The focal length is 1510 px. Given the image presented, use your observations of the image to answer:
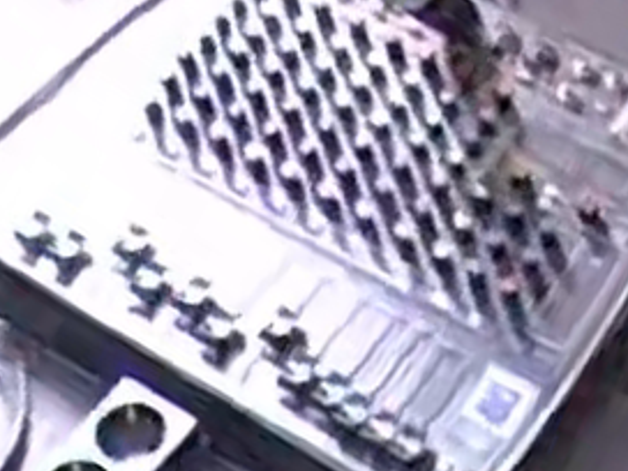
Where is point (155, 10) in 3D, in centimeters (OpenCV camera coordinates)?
(-10.2, -14.5, 97.4)

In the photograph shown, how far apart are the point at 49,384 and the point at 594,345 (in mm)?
303

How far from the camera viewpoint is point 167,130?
0.928 m

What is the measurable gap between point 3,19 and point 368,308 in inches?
14.80

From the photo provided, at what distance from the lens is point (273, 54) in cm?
94.4

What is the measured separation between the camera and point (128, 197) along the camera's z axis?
0.901 m

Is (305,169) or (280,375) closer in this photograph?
(280,375)

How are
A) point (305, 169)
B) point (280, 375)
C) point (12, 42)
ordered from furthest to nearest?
point (12, 42)
point (305, 169)
point (280, 375)

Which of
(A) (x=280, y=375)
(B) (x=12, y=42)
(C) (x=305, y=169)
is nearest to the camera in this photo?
(A) (x=280, y=375)

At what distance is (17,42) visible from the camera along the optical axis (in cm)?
105.2

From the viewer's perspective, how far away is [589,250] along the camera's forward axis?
0.846m

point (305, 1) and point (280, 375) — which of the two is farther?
point (305, 1)

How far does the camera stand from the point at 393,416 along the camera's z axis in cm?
79.9

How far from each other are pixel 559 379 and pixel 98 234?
28.0cm

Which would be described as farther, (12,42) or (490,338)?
(12,42)

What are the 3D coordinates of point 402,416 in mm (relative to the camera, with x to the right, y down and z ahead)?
(47, 96, 797)

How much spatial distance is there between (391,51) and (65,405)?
0.291m

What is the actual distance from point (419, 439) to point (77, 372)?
0.648 feet

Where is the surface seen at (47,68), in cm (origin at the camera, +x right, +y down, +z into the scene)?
(-18.2, -11.5, 103.7)

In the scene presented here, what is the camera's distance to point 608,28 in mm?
1077

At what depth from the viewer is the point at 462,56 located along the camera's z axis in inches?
36.68

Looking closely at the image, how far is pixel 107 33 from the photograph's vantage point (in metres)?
1.007

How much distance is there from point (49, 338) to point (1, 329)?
0.032 m
